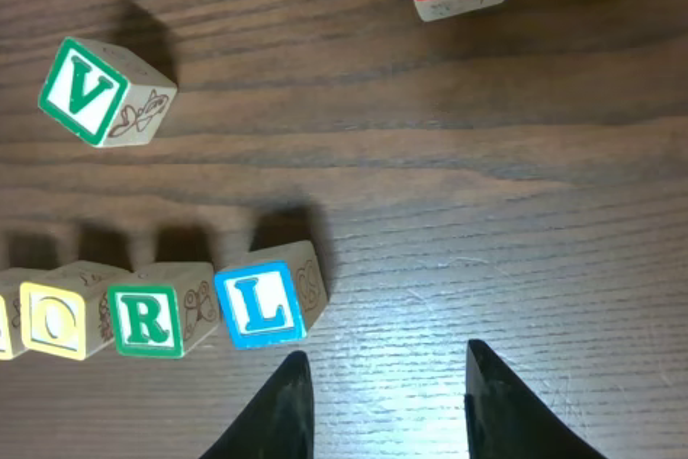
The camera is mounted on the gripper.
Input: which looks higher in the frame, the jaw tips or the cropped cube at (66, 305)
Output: In the frame, the cropped cube at (66, 305) appears higher than the jaw tips.
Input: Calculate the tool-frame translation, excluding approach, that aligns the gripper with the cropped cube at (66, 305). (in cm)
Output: Shift 12.5 cm left and 4.0 cm down.
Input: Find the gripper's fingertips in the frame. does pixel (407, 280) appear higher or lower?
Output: Pixel (407, 280) is higher in the frame.
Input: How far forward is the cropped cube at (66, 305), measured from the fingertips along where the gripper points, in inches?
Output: 3.2 in ahead.
